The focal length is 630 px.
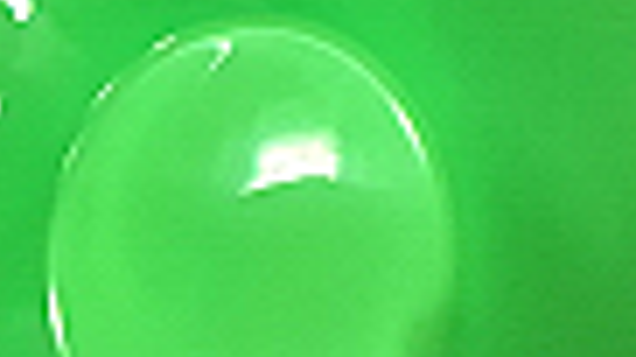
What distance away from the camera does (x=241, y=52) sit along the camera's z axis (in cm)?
18.3

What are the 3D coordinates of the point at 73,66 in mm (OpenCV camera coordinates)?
(-74, -34, 189)

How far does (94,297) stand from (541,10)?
0.156 m

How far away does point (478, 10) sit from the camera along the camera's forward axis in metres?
0.112

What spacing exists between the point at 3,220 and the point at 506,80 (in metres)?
0.156

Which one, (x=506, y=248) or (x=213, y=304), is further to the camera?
(x=213, y=304)

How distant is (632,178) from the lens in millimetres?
81

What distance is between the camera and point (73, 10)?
18.2cm

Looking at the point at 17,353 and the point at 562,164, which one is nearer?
the point at 562,164

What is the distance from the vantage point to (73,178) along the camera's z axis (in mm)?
199

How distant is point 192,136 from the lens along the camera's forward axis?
7.37 inches

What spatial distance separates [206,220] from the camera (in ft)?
0.607

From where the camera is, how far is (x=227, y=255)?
0.182m

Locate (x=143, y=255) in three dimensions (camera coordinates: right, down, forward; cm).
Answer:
(-5.3, 2.3, 19.1)

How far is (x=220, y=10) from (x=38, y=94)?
61 millimetres

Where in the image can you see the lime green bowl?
[234, 143]

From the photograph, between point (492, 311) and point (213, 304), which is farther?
point (213, 304)

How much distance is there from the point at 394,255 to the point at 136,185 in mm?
82
